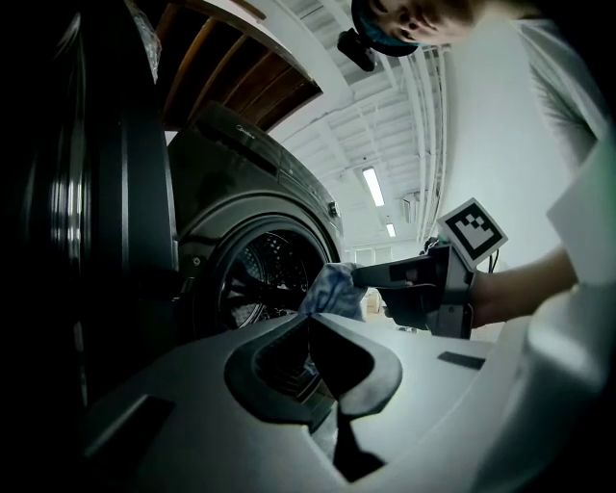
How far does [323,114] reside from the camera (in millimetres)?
1333

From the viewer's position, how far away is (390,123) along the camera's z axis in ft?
4.79

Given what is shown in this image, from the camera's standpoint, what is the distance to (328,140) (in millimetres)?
1708

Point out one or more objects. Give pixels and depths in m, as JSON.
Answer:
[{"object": "cloth", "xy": [334, 290], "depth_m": 0.196}]

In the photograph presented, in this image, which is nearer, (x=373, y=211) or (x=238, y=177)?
(x=238, y=177)

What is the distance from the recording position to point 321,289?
198 mm

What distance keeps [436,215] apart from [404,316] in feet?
13.93

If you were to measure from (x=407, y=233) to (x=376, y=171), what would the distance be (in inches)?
135.55

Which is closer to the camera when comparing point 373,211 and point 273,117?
point 273,117

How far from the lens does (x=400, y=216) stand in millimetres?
3702

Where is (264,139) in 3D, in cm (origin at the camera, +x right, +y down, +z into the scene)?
(-9.1, -23.6, 27.7)

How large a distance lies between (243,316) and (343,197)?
10.646 ft

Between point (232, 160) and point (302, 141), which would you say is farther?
point (302, 141)

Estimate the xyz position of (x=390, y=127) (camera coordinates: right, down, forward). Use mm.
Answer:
(1179, -1621, 1515)

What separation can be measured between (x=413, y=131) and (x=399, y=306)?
8.422 feet

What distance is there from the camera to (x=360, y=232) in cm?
495.9

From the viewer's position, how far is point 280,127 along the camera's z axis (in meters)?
1.53

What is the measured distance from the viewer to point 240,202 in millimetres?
222
